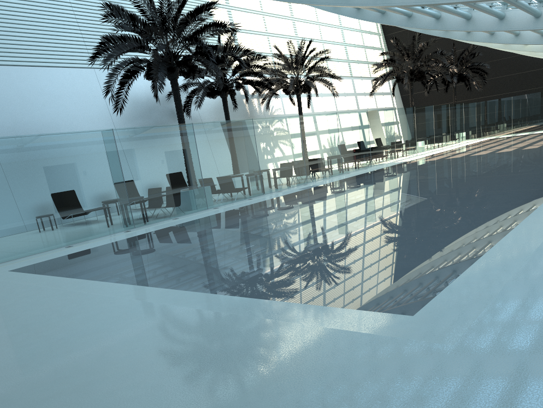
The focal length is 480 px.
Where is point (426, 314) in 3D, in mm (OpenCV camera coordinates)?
(1413, 992, 4231)

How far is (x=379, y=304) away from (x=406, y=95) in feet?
134

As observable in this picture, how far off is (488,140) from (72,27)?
2652 cm

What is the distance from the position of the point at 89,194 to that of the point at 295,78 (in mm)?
15547

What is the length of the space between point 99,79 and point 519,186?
16.8 metres

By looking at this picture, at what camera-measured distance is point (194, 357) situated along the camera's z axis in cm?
387

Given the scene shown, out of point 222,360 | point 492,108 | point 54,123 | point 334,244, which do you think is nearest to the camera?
point 222,360

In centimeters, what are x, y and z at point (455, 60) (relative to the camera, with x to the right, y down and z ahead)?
(1329, -1012, 3679)

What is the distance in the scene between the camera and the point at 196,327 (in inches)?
182

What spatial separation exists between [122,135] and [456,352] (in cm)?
1164

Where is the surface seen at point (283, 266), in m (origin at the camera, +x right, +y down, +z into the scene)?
(0.18, 0.89, 6.83)

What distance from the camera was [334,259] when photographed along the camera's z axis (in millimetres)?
6794

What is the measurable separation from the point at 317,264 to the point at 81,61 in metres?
17.4

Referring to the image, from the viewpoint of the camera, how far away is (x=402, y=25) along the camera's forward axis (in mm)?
17005

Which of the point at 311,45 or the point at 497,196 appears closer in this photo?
the point at 497,196

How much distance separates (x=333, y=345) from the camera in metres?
3.73

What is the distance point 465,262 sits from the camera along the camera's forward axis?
5.73m

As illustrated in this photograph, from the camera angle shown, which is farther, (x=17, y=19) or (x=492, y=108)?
(x=492, y=108)

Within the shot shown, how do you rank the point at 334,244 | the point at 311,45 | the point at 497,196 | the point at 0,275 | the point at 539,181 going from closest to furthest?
the point at 334,244
the point at 0,275
the point at 497,196
the point at 539,181
the point at 311,45

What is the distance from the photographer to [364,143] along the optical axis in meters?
23.7

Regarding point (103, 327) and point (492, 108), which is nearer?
point (103, 327)

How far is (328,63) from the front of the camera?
3520cm

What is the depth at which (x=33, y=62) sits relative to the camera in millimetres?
19036
